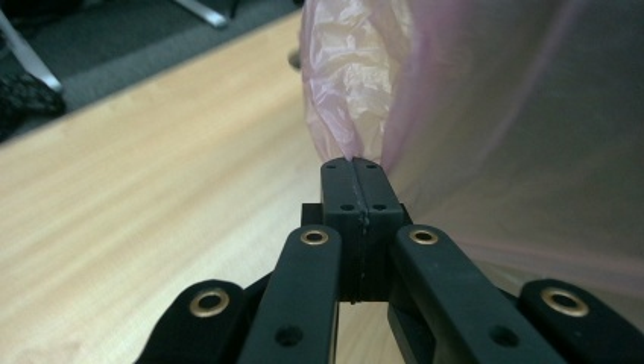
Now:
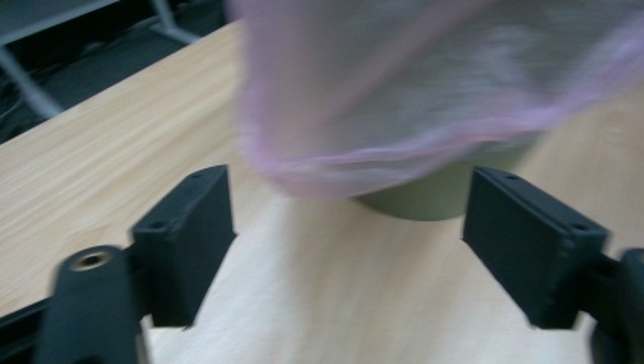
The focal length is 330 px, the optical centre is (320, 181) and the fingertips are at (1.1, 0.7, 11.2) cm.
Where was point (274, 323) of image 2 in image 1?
out of view
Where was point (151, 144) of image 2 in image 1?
[153, 204]
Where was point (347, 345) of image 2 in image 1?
out of view
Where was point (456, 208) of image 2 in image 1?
out of view
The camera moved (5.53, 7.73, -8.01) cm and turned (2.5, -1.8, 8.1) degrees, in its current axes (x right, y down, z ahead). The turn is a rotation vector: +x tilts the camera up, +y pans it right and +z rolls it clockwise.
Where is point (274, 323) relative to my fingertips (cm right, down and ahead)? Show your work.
In image 1: out of view, so can't triangulate
Estimated depth ≈ 20.1 cm
Right of the camera ≈ -2.8 cm
Down from the camera ≈ 8.8 cm
From the fingertips = (right, down, depth) − fingertips = (-2.8, 8.8, 20.1) − (1.1, 0.7, 11.2) = (-3.9, 8.1, 8.9) cm
Between the fingers? no
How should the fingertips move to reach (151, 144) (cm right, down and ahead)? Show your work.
In image 1: (153, 204)
Lens distortion: small
With the camera's turn undone = (153, 204) rotated by (-2.5, 1.8, -8.1) degrees = (171, 240)
Parallax in y = 240 − 144 = 96 px
Pixels from centre = 240 − 181 = 59 px
Depth = (focal length × move down − pixels from centre × move ahead) ÷ parallax = (330 × 7.73 − 59 × (-8.01)) ÷ 96 = (2550.9 − (-472.59)) ÷ 96 = 3023.49 ÷ 96 = 31.5 cm
Right of the camera ≈ -16.3 cm
Down from the camera ≈ -3.5 cm
From the fingertips = (right, down, depth) − fingertips = (-16.3, -3.5, 31.5) − (1.1, 0.7, 11.2) = (-17.4, -4.2, 20.3) cm
Between the fingers? no
